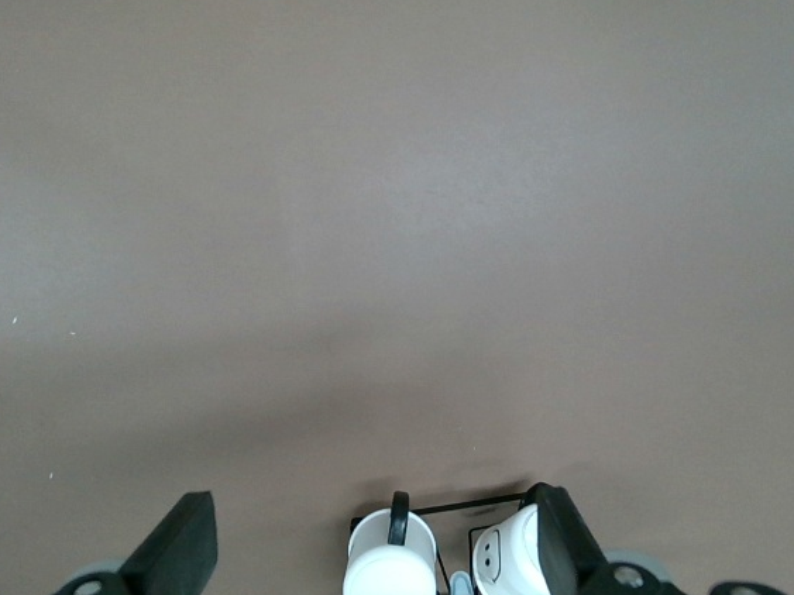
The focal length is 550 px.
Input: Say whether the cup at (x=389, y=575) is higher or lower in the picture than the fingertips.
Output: lower
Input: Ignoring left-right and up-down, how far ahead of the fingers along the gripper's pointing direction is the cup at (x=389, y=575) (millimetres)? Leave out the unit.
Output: 297
